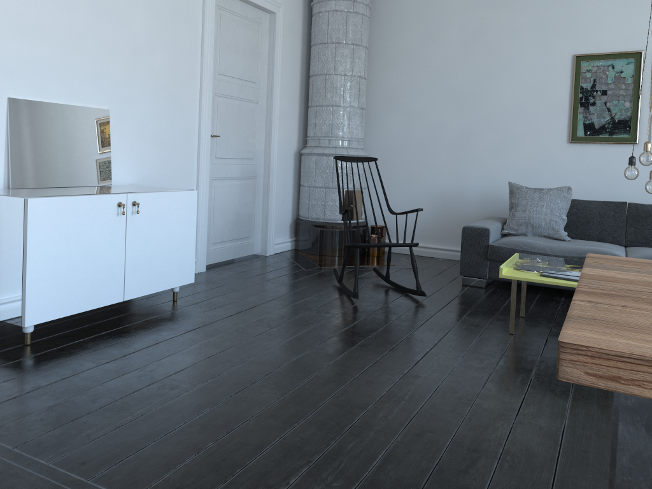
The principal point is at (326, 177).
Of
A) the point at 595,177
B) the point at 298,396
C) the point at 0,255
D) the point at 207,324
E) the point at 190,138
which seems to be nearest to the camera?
the point at 298,396

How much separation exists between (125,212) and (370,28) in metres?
3.82

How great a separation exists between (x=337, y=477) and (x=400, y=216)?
4.34 meters

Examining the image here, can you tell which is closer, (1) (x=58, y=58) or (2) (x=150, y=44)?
(1) (x=58, y=58)

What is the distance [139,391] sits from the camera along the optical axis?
89.6 inches

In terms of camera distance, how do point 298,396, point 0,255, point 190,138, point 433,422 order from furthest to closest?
point 190,138, point 0,255, point 298,396, point 433,422

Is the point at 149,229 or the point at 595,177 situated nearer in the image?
the point at 149,229

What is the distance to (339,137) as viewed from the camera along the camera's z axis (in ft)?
18.5

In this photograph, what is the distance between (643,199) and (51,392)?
4780 millimetres

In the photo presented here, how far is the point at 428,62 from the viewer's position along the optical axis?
581 cm

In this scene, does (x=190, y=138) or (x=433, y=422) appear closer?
(x=433, y=422)

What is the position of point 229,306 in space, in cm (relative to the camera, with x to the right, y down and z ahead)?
(-62, 83, 360)

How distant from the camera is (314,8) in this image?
5.78 metres

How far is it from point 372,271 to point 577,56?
8.94 ft

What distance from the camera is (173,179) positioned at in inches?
169

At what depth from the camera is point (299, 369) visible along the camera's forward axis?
259 cm

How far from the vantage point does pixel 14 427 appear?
6.39 ft

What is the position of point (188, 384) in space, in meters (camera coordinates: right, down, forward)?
(-0.58, 0.87, 2.37)

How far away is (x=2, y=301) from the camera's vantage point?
273cm

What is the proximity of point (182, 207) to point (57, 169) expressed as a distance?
764 millimetres

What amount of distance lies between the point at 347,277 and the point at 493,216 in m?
1.66

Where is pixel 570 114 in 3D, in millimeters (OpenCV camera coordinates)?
(2269, -581, 5196)

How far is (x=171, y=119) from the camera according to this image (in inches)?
167
